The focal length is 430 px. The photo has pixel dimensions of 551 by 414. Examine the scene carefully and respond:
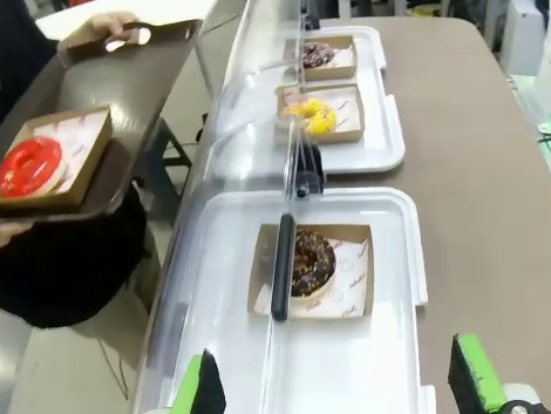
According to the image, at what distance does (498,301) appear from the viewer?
467 millimetres

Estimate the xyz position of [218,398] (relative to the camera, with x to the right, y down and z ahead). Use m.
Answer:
(-0.019, 0.063, 0.130)

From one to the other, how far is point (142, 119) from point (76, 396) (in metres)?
1.35

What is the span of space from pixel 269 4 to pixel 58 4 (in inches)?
140.04

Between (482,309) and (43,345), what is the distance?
5.433 feet

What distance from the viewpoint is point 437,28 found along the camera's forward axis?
2.949 feet

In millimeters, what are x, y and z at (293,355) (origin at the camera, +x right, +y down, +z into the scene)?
(20, 169, 464)

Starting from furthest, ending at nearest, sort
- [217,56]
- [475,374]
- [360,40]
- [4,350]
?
[217,56] > [4,350] > [360,40] > [475,374]

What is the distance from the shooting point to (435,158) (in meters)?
0.63

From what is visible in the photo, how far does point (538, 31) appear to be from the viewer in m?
1.87

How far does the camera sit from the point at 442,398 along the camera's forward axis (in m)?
0.41

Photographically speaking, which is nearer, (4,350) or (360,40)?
(360,40)

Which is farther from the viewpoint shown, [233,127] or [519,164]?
[519,164]

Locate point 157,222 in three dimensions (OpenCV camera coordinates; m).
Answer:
(-0.523, 0.064, 1.839)

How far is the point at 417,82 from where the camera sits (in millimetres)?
767

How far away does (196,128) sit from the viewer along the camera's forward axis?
216.0 centimetres

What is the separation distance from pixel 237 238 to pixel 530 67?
2.29 meters

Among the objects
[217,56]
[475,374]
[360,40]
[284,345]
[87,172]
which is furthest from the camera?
[217,56]

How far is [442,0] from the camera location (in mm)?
2032

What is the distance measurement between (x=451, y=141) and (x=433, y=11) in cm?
199.4

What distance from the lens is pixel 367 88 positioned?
0.75m

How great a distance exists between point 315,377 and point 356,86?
509 millimetres

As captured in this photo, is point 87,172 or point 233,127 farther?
point 233,127
